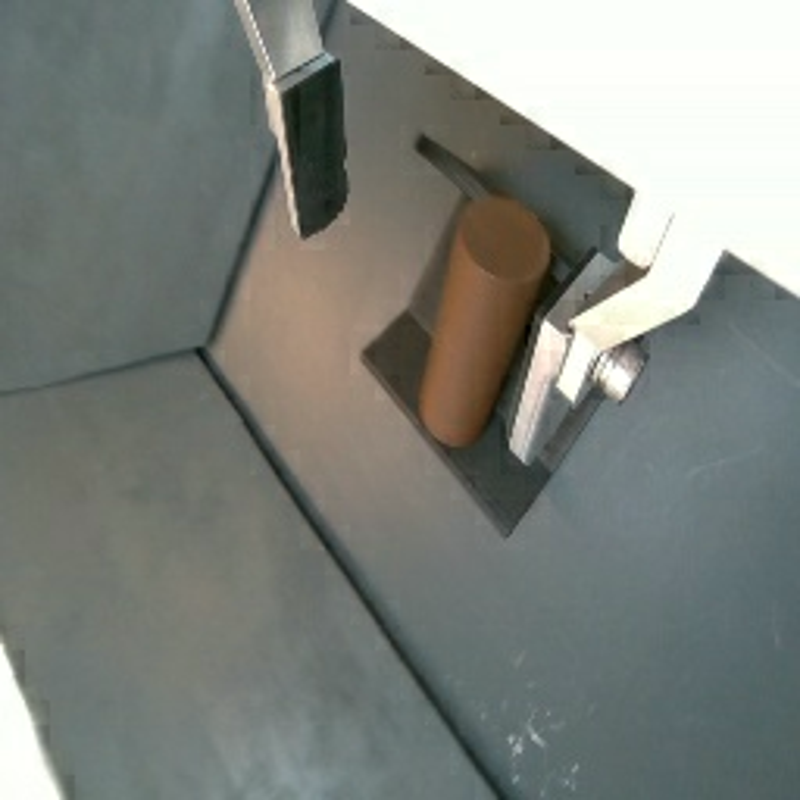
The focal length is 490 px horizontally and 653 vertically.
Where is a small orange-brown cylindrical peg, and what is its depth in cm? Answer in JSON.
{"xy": [501, 251], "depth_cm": 20.3}
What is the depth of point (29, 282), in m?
0.38
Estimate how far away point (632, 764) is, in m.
0.28
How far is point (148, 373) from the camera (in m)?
0.42
